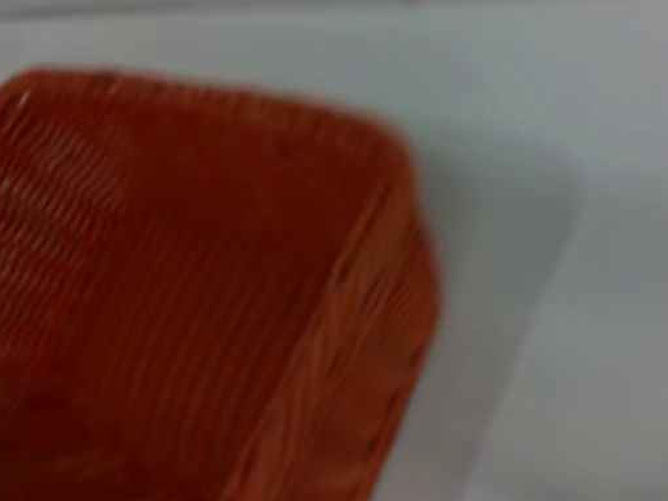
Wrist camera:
Find the depth of the point at (428, 62).
0.396 meters.
Let me know the depth of the point at (400, 471).
0.339 meters.
How far from the camera would you say the basket located at (196, 330) is?
0.427 meters.
Could you tell me how far apart the point at (400, 471) and the basket located at (196, 330) really are?
0.144 meters.
